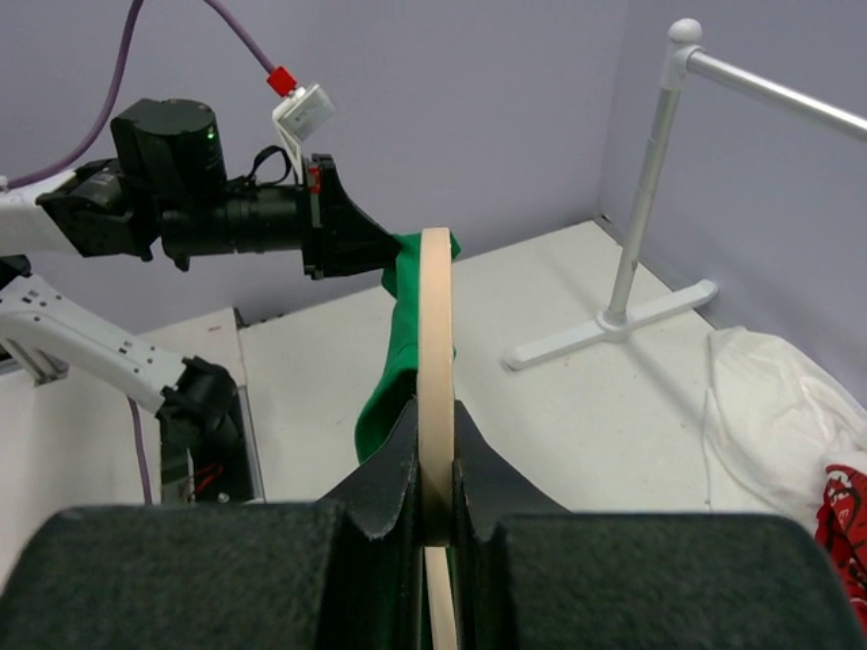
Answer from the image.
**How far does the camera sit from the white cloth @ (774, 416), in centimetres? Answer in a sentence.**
The white cloth @ (774, 416) sits about 68.3 cm away.

